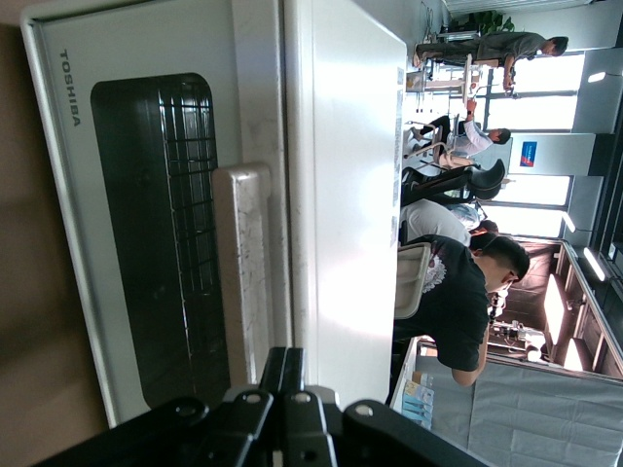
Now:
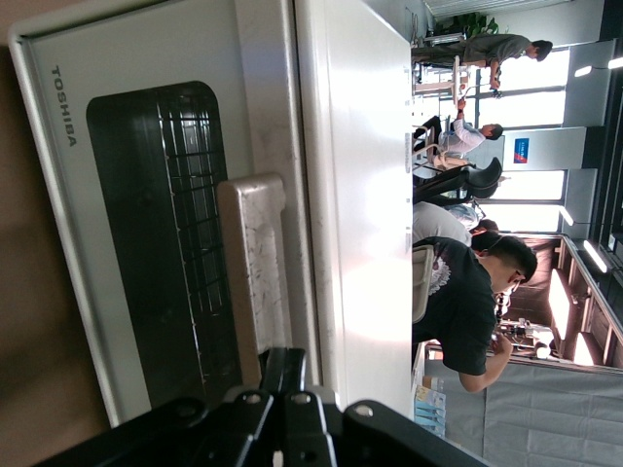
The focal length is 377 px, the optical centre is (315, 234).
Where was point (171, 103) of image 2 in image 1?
[174, 89]
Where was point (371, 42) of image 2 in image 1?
[362, 44]
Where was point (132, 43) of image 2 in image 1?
[136, 33]
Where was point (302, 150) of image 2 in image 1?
[285, 143]
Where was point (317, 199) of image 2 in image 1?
[297, 190]
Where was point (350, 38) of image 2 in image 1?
[339, 40]
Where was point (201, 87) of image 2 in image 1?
[200, 77]
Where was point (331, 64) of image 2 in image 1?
[316, 66]
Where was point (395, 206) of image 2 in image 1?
[381, 201]
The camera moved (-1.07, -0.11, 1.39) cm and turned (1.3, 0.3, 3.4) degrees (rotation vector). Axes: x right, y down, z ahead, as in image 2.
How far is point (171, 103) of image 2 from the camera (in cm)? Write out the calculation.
Same point in image 1: (174, 89)
Lens distortion: small
Corrected for the turn = (174, 89) rotated by (-1.3, -0.3, -3.4) degrees = (165, 107)
Parallax in x = 165 − 171 = -6 px, too small to triangulate
Depth by eye ≈ 21.5 cm
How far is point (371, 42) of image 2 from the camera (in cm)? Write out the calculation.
Same point in image 1: (362, 44)
Lens distortion: small
Corrected for the turn = (362, 44) rotated by (-1.3, -0.3, -3.4) degrees = (349, 52)
Parallax in x = 349 − 371 = -22 px
Pixels from centre = 349 − 315 = 34 px
Depth = (focal length × move right − pixels from centre × move ahead) / parallax = (377 × (-1.07) − 34 × 1.39) / (-22) = (-403.39 − 47.26) / (-22) = -450.65 / (-22) = 20.5 cm
